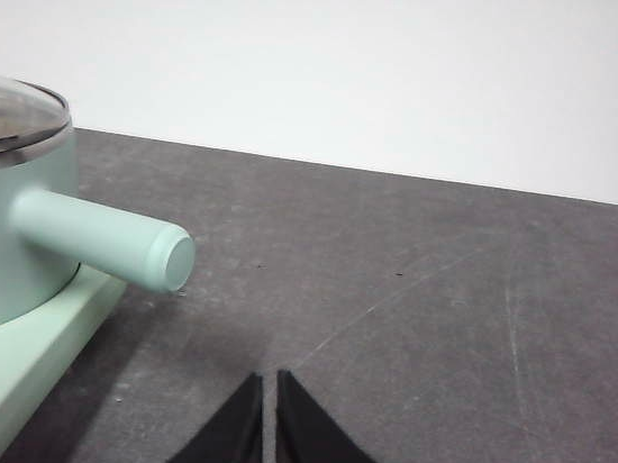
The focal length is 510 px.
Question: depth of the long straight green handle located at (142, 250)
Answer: 21.5 cm

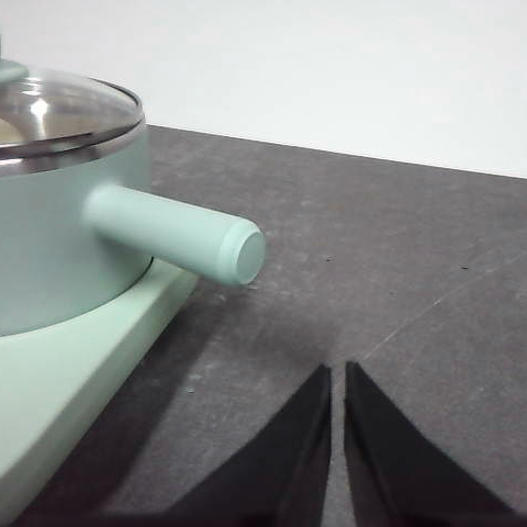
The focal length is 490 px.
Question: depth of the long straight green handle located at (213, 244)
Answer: 21.5 cm

